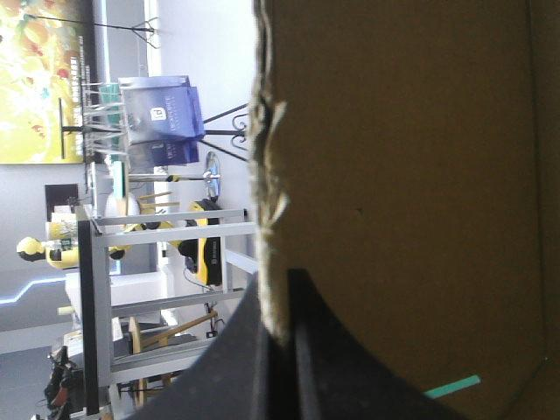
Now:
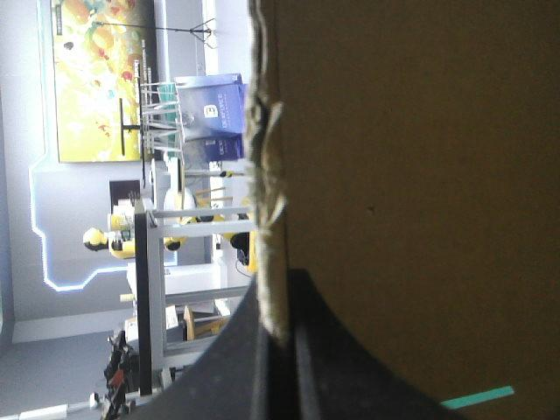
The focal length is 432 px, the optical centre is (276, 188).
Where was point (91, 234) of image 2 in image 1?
[26, 244]
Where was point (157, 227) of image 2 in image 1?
[102, 235]
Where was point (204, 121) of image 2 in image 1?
[151, 123]
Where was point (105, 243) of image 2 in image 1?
[42, 253]
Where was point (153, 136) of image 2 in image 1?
[95, 138]
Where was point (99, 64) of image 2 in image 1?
[32, 60]
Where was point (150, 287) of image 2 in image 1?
[95, 297]
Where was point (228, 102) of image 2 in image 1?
[177, 105]
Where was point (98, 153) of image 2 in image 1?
[31, 156]
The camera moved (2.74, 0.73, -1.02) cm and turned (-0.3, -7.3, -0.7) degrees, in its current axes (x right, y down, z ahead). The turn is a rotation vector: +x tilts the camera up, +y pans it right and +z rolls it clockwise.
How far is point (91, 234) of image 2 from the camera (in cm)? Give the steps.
In image 1: (26, 244)
Lens distortion: small
Corrected for the turn = (26, 244) rotated by (0.3, 7.3, 0.7) degrees = (94, 236)
Disparity in x = 94 - 91 = 3 px, too small to triangulate
Estimated depth ~ 281.2 cm
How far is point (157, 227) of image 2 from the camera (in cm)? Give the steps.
In image 1: (102, 235)
Lens distortion: small
Corrected for the turn = (102, 235) rotated by (0.3, 7.3, 0.7) degrees = (163, 229)
Disparity in x = 163 - 157 = 6 px, too small to triangulate
Estimated depth ~ 167.4 cm
